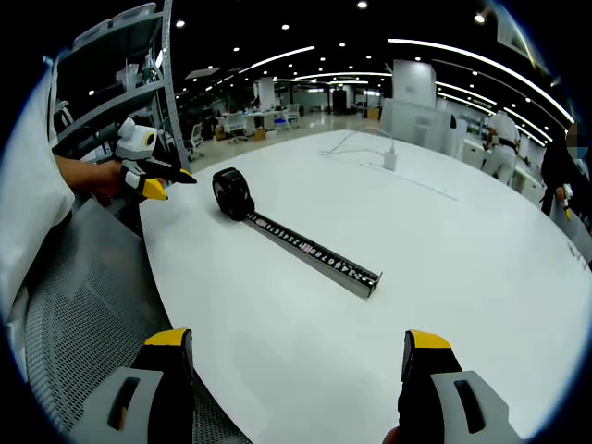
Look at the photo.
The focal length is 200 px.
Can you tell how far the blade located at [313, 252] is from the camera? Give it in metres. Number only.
0.25
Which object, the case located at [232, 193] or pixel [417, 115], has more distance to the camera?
pixel [417, 115]
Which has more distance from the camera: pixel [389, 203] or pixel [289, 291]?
pixel [389, 203]
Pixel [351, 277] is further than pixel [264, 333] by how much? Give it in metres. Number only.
0.04
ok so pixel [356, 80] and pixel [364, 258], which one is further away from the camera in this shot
pixel [356, 80]
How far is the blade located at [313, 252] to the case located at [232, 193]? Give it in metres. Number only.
0.17
